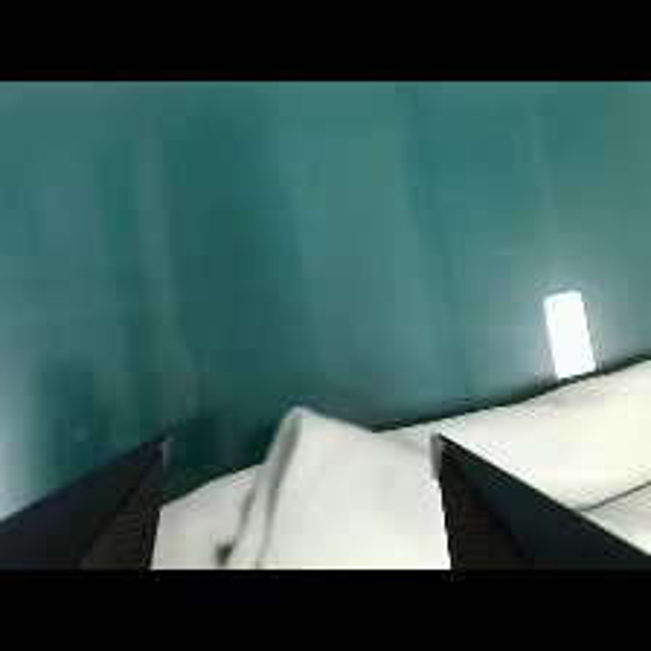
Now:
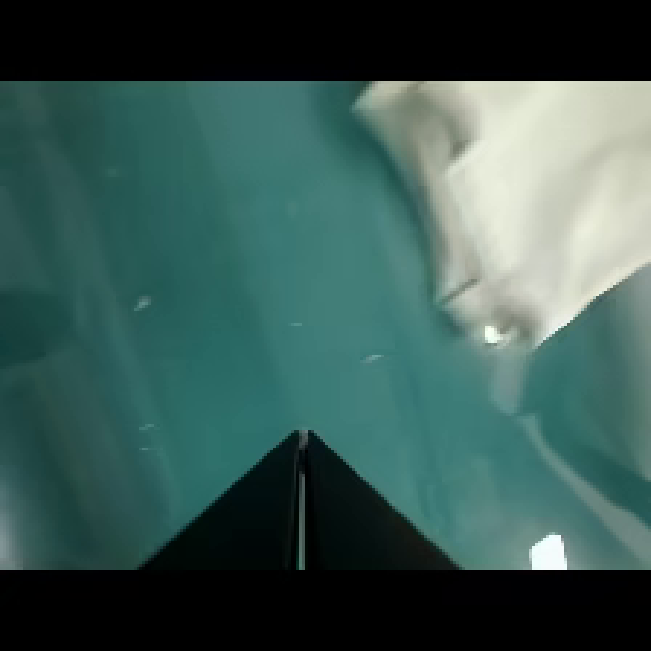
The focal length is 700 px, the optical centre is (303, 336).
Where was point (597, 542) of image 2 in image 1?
out of view
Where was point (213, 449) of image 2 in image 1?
out of view
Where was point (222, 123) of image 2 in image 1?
[187, 377]
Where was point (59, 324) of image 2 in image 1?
out of view
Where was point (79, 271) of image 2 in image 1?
out of view
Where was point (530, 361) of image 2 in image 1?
out of view
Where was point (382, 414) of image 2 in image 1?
out of view
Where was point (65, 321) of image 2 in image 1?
out of view
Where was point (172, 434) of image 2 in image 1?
out of view
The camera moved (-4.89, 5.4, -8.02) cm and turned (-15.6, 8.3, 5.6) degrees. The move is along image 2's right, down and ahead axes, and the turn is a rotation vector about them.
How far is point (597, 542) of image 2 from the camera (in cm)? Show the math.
Same point in image 1: out of view, so can't triangulate
Depth: about 52.0 cm
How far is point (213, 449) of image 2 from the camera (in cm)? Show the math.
Same point in image 1: out of view, so can't triangulate
Depth: about 37.2 cm
